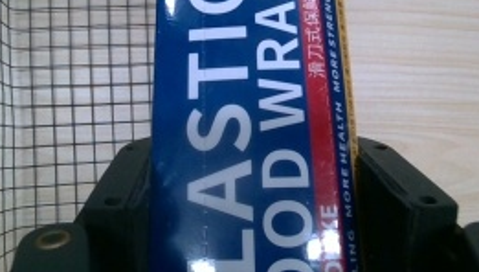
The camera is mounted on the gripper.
Need the camera-distance difference: the spot at column 366, row 52 minus the spot at column 258, row 128. Tell me briefly. -> 21.4cm, approximately.
Estimate depth: the spot at column 312, row 186. Tell me briefly. -> I'd say 7.9cm.
Roughly how far is the spot at column 312, row 186 from the blue box at column 248, row 162 in the actual scene? Tell me briefly. -> 1.3cm or so.
Which is the more distant of the blue box at column 248, row 162 and the spot at column 73, row 197? Tell me briefly. -> It would be the spot at column 73, row 197.
If I'm looking through this camera, how far away is the spot at column 294, row 109? Tell me briefly. -> It's about 8.3cm away.
Estimate depth: the spot at column 272, row 78. Tell me briefly. -> The spot at column 272, row 78 sits about 8.5cm away.
